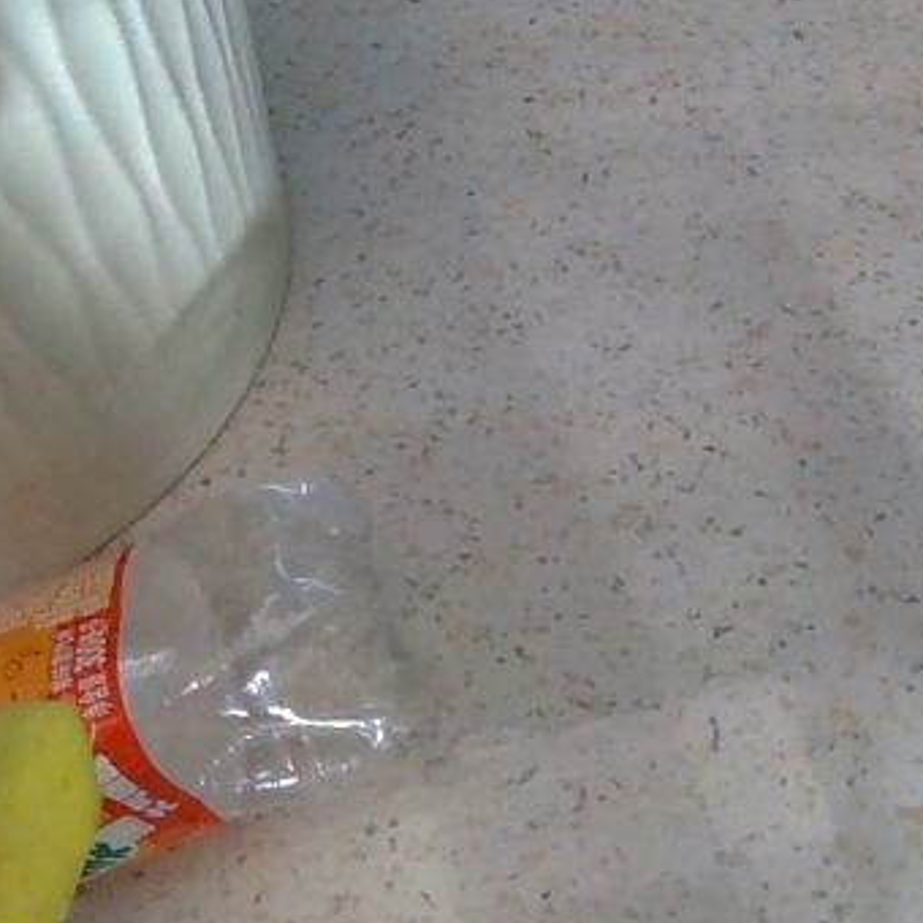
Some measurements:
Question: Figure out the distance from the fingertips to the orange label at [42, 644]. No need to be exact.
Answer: 14 centimetres

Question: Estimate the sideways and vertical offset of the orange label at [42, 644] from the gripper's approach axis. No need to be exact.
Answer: 10 centimetres left; 6 centimetres down

